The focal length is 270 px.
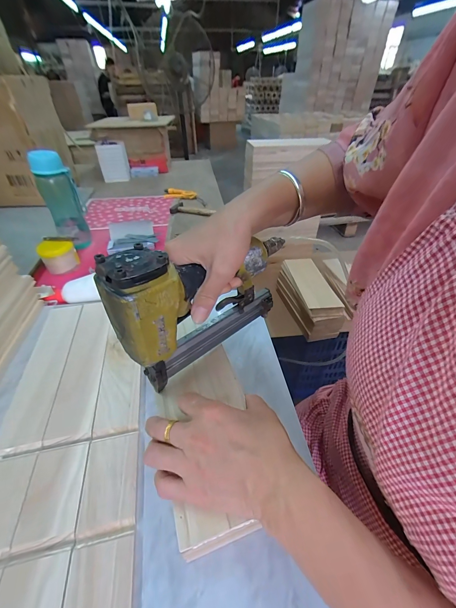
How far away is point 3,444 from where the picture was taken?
12.87 inches

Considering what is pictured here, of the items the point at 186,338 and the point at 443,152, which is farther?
the point at 186,338

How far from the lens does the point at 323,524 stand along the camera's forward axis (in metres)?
0.185

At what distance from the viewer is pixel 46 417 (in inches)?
13.86

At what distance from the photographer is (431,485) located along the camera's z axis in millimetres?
141

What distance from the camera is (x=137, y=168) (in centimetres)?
126.1

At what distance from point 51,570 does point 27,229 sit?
0.871 meters

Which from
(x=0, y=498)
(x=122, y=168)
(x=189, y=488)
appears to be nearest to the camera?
(x=189, y=488)

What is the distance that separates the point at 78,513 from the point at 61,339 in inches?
10.97

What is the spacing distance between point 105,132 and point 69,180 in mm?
741

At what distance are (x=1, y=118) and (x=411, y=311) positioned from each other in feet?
3.693

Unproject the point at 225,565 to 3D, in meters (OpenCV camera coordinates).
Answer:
(-0.003, 0.245, 0.250)

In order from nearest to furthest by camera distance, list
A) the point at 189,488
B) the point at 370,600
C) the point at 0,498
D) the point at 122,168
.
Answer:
1. the point at 370,600
2. the point at 189,488
3. the point at 0,498
4. the point at 122,168

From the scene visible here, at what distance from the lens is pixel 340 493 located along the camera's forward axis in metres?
0.317

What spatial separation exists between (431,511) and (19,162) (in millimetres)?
1198

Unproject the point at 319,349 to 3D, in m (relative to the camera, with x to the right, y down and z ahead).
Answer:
(0.336, 0.167, 0.983)

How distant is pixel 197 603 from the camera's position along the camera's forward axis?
0.233 m

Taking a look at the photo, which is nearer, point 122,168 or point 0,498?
point 0,498

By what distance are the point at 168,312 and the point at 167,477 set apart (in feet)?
0.486

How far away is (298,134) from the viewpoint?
2042 millimetres

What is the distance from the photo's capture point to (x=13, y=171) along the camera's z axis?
2.860ft

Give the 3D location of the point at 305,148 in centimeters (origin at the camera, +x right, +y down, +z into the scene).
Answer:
(25.7, -51.4, 88.2)

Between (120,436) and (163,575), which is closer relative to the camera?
(163,575)
